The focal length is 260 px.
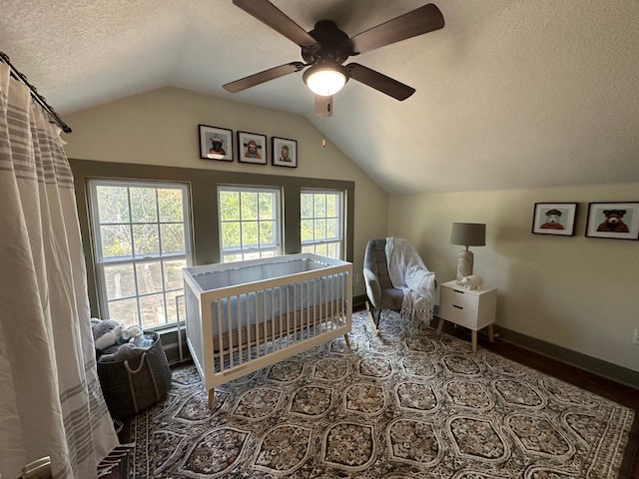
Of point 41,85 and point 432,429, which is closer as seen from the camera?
point 41,85

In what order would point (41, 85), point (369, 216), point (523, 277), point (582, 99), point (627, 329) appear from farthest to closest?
1. point (369, 216)
2. point (523, 277)
3. point (627, 329)
4. point (582, 99)
5. point (41, 85)

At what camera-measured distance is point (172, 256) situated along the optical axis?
2363 millimetres

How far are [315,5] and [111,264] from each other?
2303mm

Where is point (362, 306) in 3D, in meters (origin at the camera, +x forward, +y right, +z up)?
(3.68, 0.61, -0.94)

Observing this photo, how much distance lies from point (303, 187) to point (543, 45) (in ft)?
7.17

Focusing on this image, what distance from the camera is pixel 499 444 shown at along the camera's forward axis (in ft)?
5.08

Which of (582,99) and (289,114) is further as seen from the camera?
(289,114)

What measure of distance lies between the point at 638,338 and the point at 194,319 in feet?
11.4

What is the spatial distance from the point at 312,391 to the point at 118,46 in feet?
7.92

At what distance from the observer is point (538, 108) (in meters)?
1.74

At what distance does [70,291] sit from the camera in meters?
1.17

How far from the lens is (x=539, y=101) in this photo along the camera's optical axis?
5.56 ft

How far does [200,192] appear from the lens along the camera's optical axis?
2.39m

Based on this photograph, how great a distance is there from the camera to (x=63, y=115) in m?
1.84

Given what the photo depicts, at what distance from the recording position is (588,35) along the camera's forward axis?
4.18ft

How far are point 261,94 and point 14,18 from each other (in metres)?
1.67

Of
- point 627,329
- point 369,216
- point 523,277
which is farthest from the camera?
point 369,216

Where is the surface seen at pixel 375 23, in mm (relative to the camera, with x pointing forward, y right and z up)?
(1451, 312, 1195)

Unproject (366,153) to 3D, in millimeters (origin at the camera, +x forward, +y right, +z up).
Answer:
(3088, 558, 1016)

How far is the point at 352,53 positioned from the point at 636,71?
1488 millimetres

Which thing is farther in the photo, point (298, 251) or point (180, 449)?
point (298, 251)

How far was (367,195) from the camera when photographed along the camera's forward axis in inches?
144
